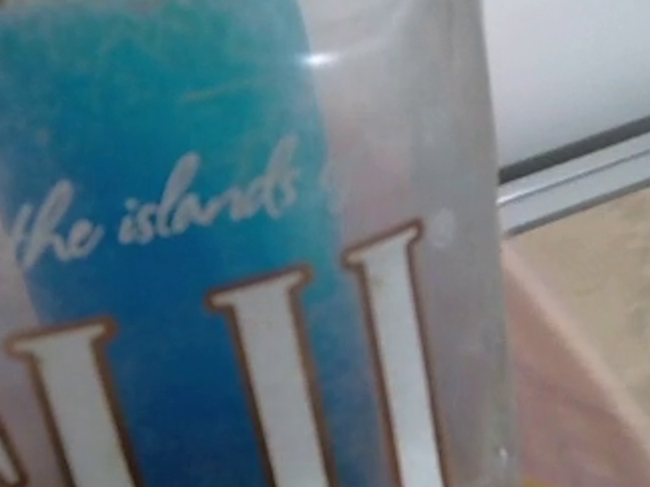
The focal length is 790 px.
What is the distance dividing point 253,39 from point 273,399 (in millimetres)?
24

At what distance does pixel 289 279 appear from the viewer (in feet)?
0.175

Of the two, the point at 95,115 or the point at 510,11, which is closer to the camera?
the point at 95,115

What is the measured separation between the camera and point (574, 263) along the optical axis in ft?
1.807

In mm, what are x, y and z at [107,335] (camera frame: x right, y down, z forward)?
(-14, 6, 51)

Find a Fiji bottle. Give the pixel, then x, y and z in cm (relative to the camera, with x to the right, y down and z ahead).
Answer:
[143,259], at (-1.2, 0.1, 5.1)

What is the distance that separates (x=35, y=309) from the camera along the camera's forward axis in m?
0.050

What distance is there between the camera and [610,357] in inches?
19.85

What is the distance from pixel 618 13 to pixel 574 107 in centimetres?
8.5

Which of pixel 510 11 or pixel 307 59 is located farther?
pixel 510 11

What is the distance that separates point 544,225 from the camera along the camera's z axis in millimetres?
575

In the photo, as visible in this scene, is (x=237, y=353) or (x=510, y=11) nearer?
(x=237, y=353)

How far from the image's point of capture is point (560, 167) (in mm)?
618

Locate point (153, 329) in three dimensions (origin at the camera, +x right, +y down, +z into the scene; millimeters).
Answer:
(-11, 6, 51)

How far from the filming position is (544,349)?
19.7cm

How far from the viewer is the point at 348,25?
55mm

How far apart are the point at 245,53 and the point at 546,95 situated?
603 millimetres
